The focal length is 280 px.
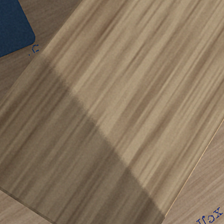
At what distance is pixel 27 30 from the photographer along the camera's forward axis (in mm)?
121

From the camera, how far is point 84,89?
7.1cm

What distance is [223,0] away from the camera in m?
0.087

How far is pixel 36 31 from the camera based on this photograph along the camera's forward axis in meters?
0.123

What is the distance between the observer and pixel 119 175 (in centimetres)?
7.3

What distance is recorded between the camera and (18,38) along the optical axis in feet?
0.393

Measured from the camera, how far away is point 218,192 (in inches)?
6.02

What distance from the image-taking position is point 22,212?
118mm

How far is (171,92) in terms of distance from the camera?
8.0 cm
